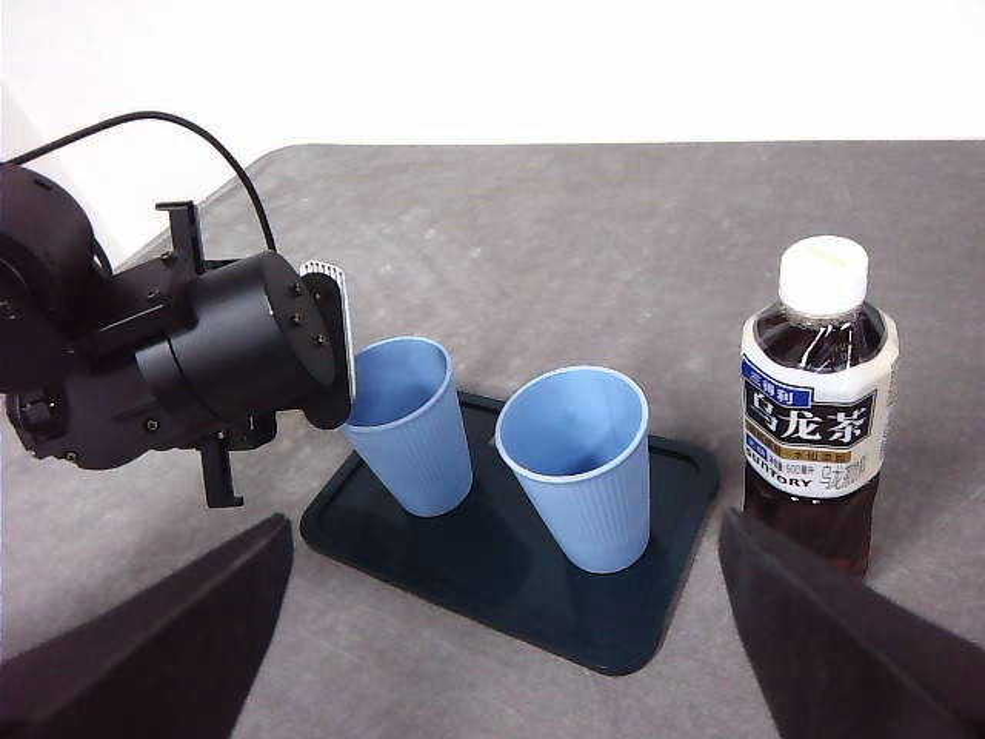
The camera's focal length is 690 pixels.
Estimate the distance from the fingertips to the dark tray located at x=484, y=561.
33.4 centimeters

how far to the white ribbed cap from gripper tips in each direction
Right by 12.1 centimeters / up by 1.2 centimeters / forward by 15.5 centimeters

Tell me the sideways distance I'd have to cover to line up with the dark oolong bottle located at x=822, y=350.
Right by 12.3 centimeters

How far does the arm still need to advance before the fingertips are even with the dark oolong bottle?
15.0 centimeters

